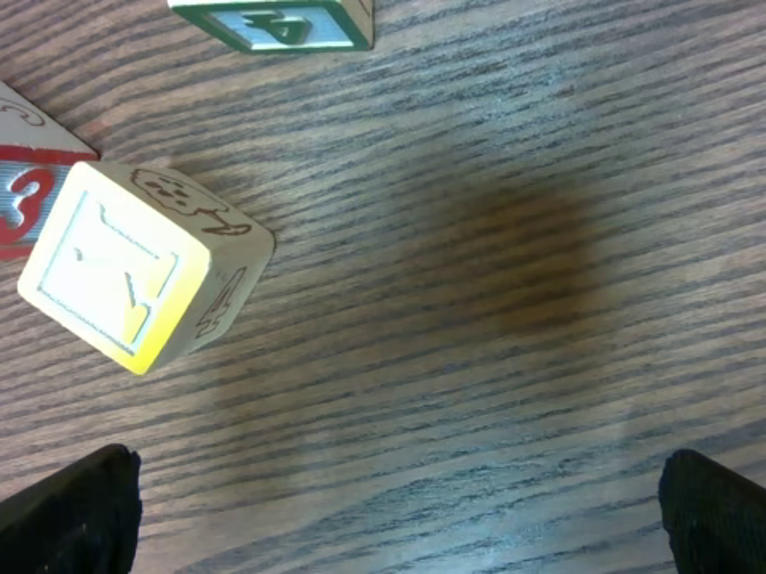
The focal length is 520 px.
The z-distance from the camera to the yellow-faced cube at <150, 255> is 93 mm.
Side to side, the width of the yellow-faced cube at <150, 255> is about 41 mm.
